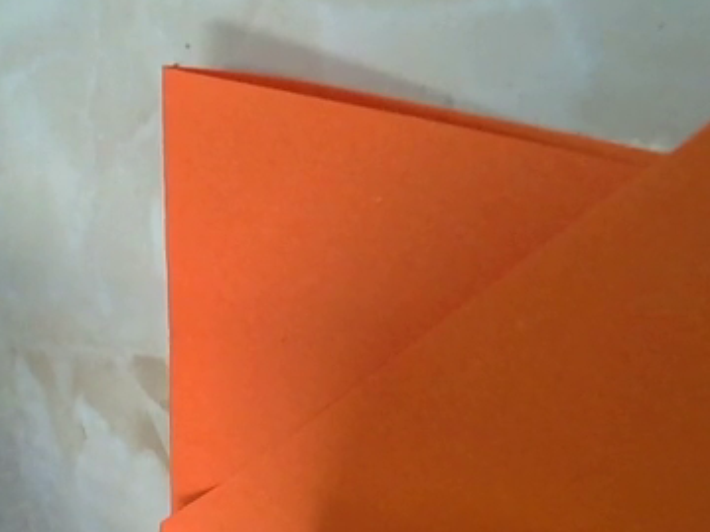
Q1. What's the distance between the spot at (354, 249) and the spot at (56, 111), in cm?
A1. 6.2 centimetres

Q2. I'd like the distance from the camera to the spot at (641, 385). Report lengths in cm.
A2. 6.1 centimetres

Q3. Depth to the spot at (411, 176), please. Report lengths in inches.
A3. 2.8 inches

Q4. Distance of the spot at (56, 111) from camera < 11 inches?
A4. yes

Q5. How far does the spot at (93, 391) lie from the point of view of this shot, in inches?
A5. 4.8 inches

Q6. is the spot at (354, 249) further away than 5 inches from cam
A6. no

